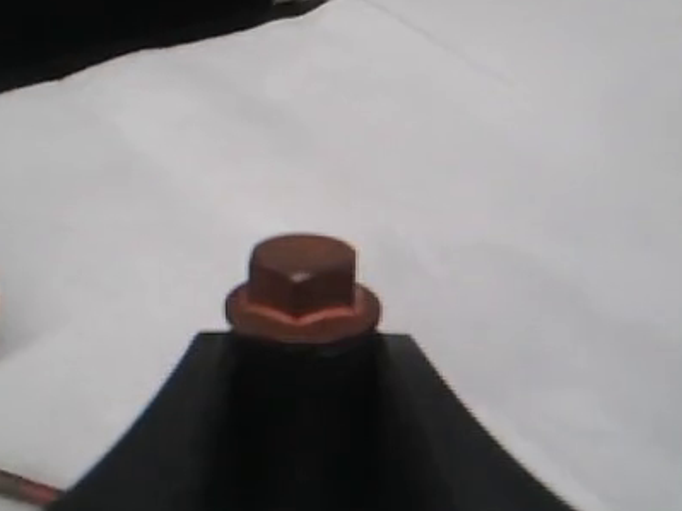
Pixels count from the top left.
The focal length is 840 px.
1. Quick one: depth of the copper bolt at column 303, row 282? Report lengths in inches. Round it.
4 inches.
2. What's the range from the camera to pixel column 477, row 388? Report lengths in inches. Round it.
20 inches.
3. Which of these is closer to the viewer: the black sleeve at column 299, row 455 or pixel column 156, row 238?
The black sleeve at column 299, row 455.
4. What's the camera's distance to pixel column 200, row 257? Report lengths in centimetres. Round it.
51 centimetres.
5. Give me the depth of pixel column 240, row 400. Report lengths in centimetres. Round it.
11 centimetres.
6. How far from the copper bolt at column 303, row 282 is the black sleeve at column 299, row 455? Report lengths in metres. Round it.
0.02 metres.
